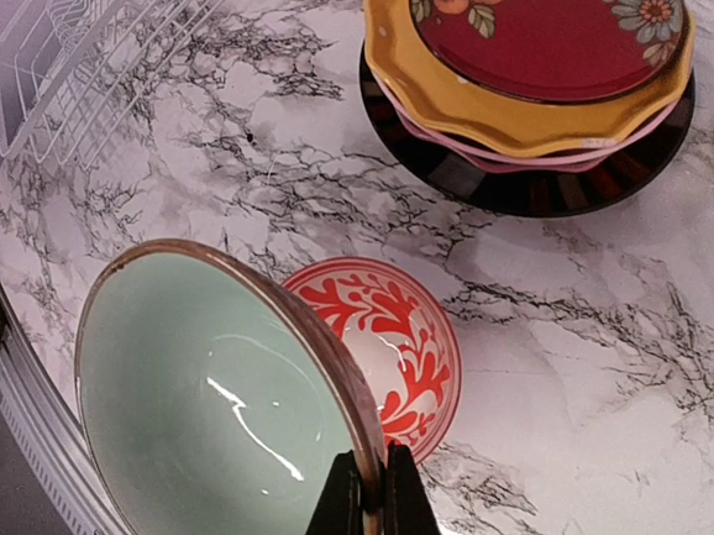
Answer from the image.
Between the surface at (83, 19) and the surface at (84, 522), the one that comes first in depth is the surface at (84, 522).
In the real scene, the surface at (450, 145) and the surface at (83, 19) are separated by 25.4 inches, point to point.
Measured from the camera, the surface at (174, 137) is 13.9 inches away.
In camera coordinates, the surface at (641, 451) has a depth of 7.7 inches.
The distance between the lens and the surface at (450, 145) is 8.6 inches.
